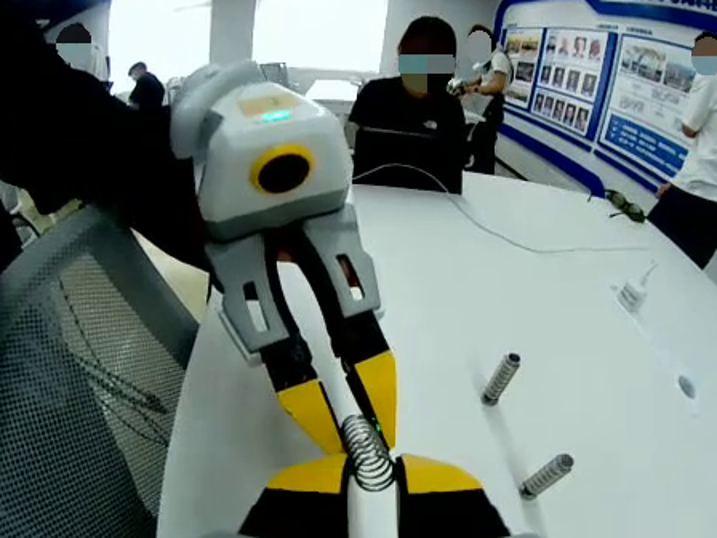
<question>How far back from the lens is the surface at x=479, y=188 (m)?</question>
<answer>0.72</answer>
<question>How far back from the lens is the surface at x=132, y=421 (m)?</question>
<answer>0.21</answer>
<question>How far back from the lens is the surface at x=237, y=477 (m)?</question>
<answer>0.20</answer>
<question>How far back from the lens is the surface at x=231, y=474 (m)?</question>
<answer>0.20</answer>
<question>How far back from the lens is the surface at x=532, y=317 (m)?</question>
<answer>0.37</answer>
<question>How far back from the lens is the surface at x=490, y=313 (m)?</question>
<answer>0.37</answer>
